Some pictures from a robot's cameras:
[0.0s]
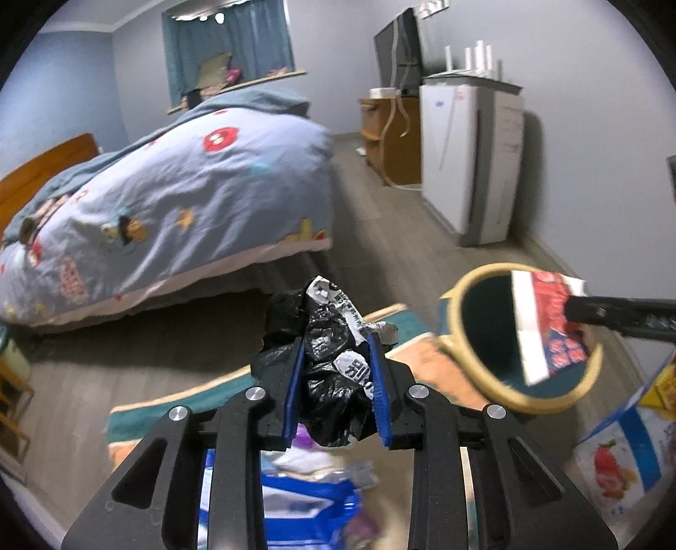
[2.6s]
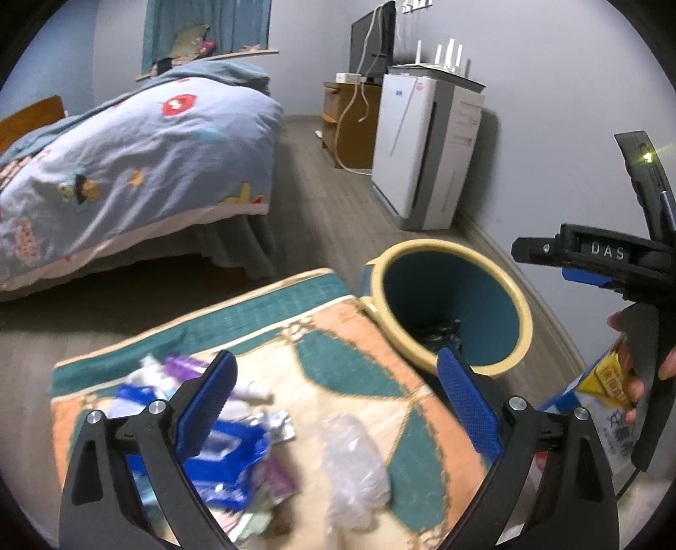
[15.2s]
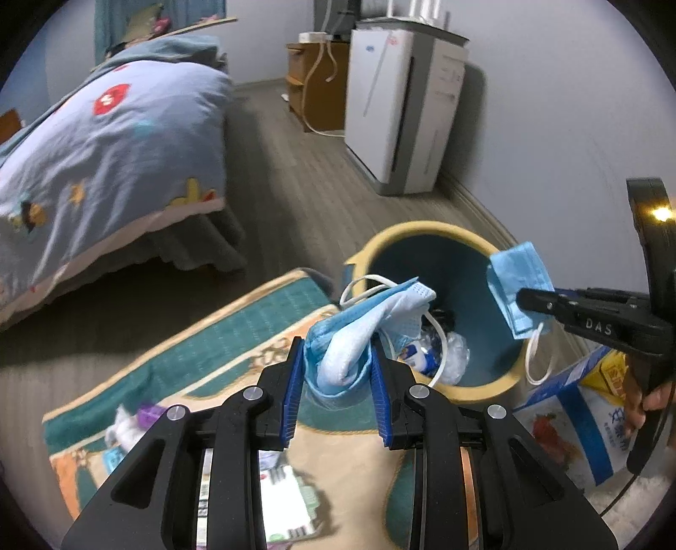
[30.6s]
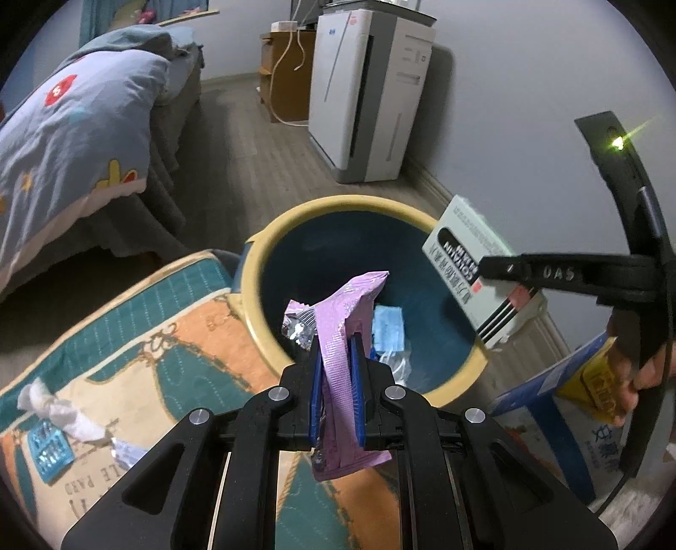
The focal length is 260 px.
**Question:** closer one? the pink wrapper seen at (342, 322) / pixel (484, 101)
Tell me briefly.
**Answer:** The pink wrapper seen at (342, 322).

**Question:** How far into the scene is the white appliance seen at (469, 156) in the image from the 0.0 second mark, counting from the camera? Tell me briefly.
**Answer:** Looks like 66.1 cm.

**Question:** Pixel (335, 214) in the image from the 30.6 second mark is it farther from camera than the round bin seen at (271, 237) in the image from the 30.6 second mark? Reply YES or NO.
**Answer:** YES

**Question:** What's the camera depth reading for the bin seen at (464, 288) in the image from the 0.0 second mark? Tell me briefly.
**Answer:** Approximately 34.7 cm.

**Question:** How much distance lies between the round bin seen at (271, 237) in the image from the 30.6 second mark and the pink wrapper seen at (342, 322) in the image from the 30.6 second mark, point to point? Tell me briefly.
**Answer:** Around 17.8 cm, point to point.

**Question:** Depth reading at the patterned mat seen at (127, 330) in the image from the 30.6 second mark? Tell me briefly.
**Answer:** I'd say 20.2 cm.

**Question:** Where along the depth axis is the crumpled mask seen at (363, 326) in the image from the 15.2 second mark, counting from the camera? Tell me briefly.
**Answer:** 11.1 cm from the camera.

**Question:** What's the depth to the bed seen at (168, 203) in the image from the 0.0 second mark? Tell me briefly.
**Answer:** I'd say 42.1 cm.

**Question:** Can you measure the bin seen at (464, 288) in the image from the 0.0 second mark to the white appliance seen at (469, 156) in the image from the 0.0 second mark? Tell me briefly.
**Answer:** That's roughly 54.6 cm.

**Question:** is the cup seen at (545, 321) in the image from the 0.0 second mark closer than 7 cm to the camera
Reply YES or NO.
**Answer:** NO

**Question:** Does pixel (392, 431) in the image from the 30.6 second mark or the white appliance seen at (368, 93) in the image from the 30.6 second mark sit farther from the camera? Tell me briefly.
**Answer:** The white appliance seen at (368, 93) in the image from the 30.6 second mark.

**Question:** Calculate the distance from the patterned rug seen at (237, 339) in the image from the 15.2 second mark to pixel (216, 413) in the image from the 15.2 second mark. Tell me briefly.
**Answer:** It comes to 22.0 cm.

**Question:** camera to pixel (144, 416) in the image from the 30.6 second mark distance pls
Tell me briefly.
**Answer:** Estimated at 16.1 cm.

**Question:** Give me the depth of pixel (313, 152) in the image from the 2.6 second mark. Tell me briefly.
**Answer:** Around 159.5 cm.

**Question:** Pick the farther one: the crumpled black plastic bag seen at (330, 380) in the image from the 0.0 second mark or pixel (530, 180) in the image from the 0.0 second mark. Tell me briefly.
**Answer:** That would be pixel (530, 180) in the image from the 0.0 second mark.

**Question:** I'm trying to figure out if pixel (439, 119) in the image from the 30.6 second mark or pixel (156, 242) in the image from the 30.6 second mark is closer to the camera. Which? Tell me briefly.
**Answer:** Going with pixel (156, 242) in the image from the 30.6 second mark.

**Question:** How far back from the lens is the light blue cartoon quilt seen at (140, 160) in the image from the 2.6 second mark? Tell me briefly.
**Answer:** 35.2 cm or so.

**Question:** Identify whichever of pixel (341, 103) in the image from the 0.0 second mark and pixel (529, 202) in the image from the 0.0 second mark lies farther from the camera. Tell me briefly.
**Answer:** Pixel (341, 103) in the image from the 0.0 second mark is more distant.

